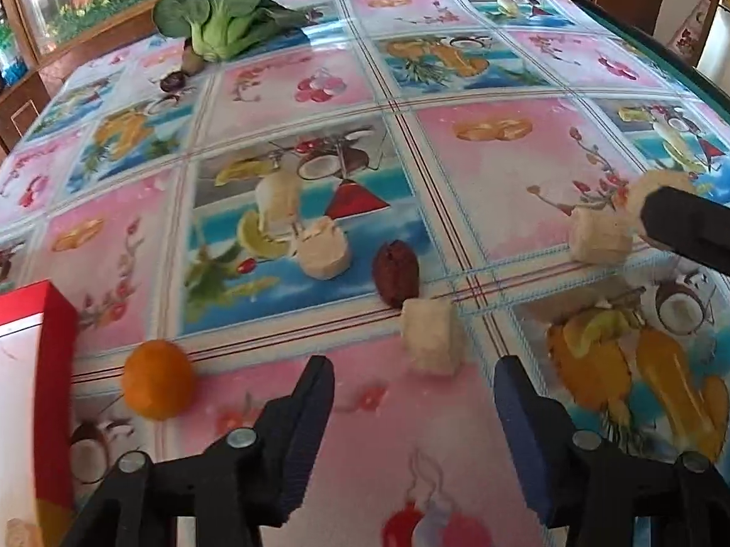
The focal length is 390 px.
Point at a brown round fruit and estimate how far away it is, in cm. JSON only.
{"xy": [397, 267], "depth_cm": 15.1}
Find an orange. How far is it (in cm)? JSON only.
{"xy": [159, 377], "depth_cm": 11.1}
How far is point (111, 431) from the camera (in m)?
0.12
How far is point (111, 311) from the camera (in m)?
0.15
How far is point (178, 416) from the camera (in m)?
0.12
